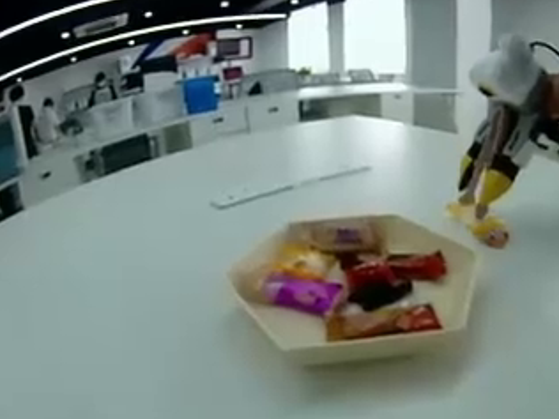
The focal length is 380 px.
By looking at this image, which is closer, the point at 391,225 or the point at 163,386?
the point at 163,386

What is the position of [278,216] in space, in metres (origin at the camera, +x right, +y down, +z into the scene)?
(-0.001, 0.009, 0.510)

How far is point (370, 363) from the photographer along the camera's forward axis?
0.235 metres

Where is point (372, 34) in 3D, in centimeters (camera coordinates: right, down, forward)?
(128.2, -284.7, 537.2)

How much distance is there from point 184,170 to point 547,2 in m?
4.974

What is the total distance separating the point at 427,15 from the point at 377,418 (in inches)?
187.29

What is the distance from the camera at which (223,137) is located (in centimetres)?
253.1

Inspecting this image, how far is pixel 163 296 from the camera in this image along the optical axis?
0.361 m

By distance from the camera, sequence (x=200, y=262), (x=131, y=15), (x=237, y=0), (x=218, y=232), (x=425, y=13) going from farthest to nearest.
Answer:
(x=237, y=0) → (x=131, y=15) → (x=425, y=13) → (x=218, y=232) → (x=200, y=262)

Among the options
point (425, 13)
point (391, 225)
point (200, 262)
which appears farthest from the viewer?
point (425, 13)

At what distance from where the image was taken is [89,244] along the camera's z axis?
539 mm

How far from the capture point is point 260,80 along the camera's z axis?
389.5 cm

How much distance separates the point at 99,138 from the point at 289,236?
87.43 inches

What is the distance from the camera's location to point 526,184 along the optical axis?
1.815ft

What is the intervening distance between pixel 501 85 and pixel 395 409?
1.144ft

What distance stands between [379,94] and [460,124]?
1.391 m

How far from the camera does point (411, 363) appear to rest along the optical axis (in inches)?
8.98

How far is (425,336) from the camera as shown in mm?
224

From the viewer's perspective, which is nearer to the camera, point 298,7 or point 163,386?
point 163,386

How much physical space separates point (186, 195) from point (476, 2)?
14.692 feet

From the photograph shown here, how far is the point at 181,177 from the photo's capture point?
2.662 ft

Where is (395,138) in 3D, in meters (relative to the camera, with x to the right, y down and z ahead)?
(0.291, -0.193, 0.936)

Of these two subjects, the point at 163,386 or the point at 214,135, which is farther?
the point at 214,135
